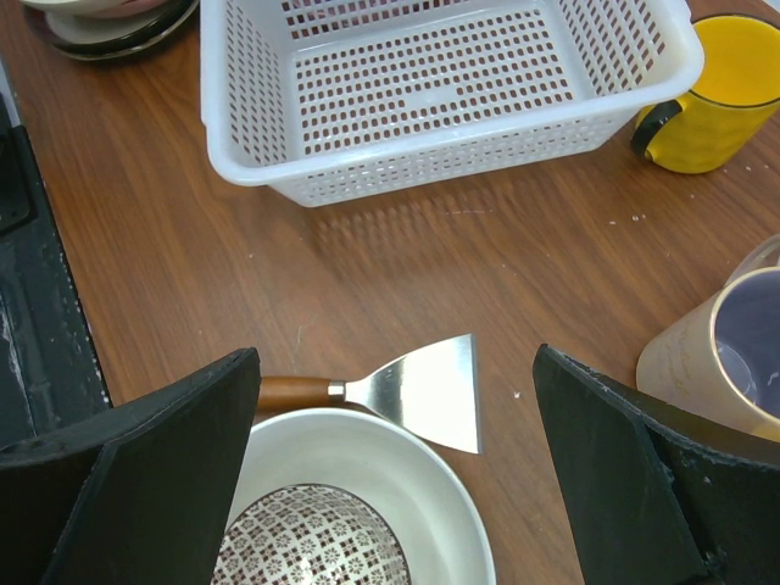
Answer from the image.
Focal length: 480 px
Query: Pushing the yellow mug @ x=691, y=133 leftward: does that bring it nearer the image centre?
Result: yes
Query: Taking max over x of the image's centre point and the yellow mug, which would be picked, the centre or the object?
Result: the object
